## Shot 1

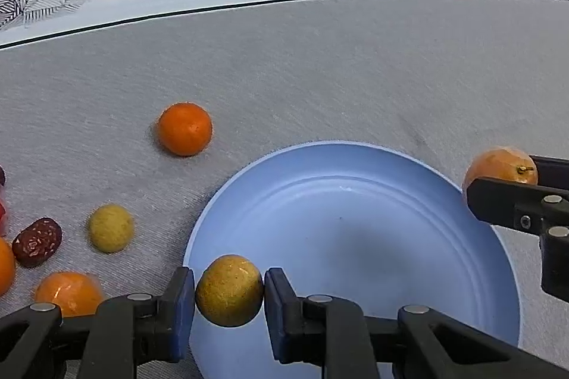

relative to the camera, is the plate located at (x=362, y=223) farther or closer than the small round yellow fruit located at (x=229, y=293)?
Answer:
farther
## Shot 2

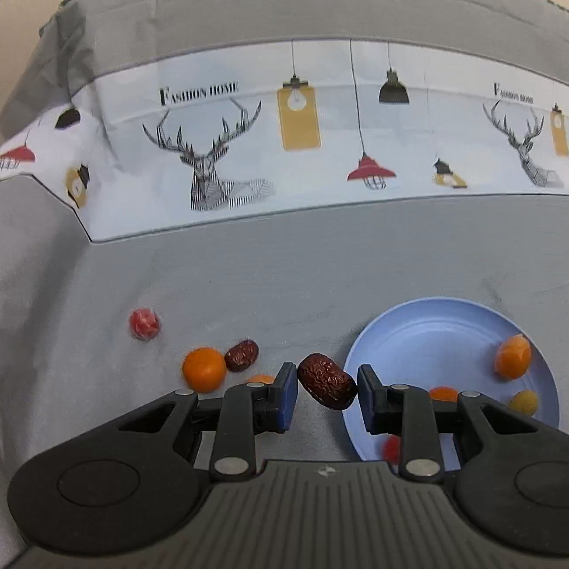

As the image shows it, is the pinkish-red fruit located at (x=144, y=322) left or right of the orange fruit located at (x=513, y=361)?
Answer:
left
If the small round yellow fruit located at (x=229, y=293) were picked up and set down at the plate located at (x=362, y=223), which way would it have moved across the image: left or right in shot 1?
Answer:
right
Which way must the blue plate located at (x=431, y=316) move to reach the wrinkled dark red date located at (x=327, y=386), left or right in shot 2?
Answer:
left
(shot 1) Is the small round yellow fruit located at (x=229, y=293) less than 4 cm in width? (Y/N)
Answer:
Y
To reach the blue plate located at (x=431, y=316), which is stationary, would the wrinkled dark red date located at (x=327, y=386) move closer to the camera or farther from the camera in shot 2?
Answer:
farther
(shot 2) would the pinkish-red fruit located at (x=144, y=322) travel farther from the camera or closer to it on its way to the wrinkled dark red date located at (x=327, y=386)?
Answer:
closer
